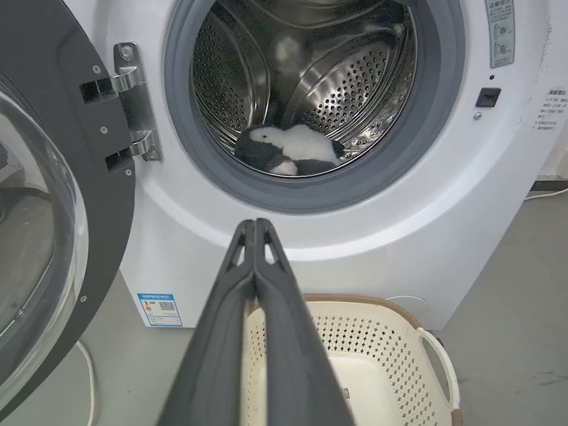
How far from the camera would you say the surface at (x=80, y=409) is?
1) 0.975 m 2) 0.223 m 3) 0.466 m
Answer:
3
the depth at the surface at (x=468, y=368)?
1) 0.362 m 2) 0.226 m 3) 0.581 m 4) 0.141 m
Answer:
3
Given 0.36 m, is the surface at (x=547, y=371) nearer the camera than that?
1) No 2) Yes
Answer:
1
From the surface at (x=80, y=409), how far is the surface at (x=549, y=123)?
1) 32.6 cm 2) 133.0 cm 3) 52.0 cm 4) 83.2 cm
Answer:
4
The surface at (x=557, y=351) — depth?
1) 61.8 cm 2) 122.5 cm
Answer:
1
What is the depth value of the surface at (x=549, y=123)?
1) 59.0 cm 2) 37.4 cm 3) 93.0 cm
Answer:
2
